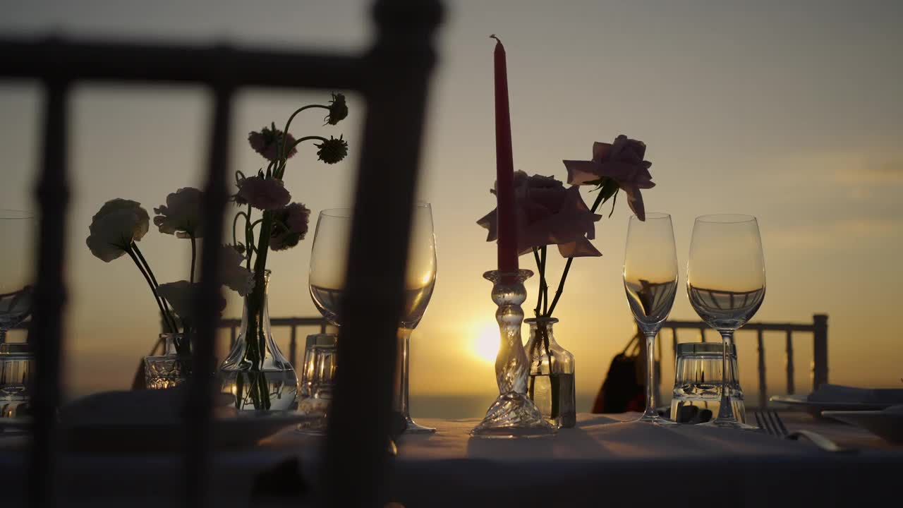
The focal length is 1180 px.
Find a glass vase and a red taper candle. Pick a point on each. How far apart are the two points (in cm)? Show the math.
Glass vase: pixel (257, 359), depth ≈ 123.2 cm
Red taper candle: pixel (504, 169), depth ≈ 109.8 cm
Offset across the image ≈ 31.4 cm
Depth offset = 123.2 - 109.8 = 13.4 cm
Total distance = sqrt(offset across the image^2 + depth offset^2) = sqrt(31.4^2 + 13.4^2) = 34.1 cm
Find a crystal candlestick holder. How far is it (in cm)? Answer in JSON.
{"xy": [510, 366], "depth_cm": 115.4}
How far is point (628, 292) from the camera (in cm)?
134.0
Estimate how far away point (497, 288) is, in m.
1.160
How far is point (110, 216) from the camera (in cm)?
123.2
